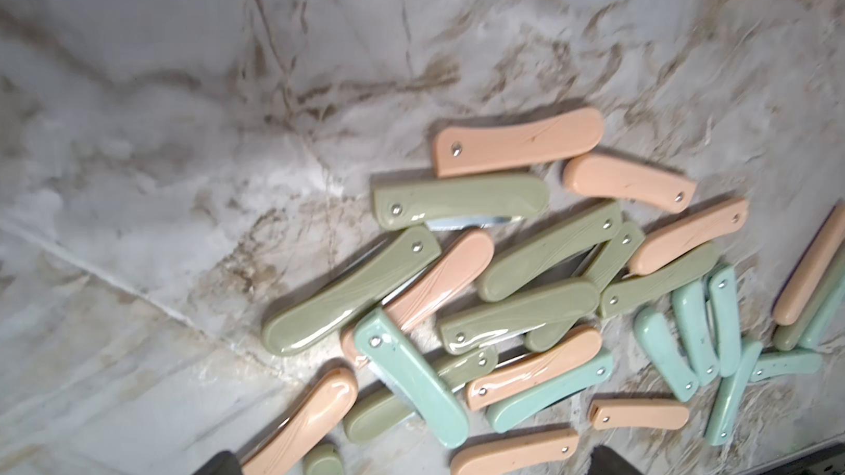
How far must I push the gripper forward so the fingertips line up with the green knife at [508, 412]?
The green knife at [508, 412] is 10.0 cm ahead.
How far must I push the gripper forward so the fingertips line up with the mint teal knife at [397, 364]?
The mint teal knife at [397, 364] is 7.9 cm ahead.
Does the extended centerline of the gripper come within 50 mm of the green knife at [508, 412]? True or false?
False
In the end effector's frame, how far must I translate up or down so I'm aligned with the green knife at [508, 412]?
The TCP, moving up or down in the gripper frame to center on the green knife at [508, 412], needs to go 9.2 cm down.
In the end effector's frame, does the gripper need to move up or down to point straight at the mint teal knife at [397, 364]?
In the gripper's frame, the vertical direction toward the mint teal knife at [397, 364] is down.
